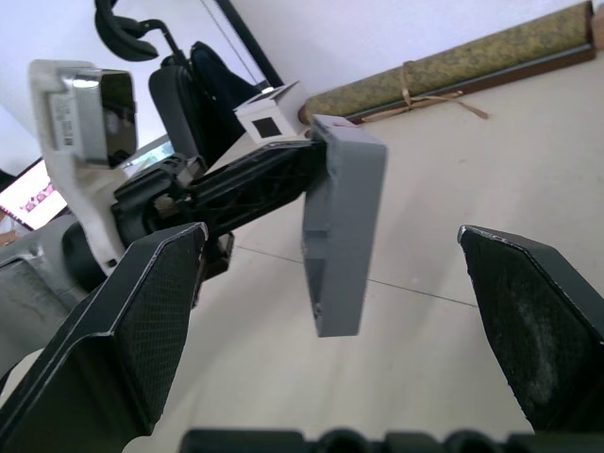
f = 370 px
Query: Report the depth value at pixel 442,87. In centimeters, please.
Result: 49 cm from the camera.
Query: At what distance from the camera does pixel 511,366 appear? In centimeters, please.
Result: Approximately 8 cm.
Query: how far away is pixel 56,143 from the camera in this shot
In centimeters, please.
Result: It's roughly 14 cm from the lens.
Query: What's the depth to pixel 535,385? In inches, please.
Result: It's 3 in away.
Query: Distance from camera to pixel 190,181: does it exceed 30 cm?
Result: no
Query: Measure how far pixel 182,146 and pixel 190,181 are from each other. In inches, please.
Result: They're about 29 in apart.
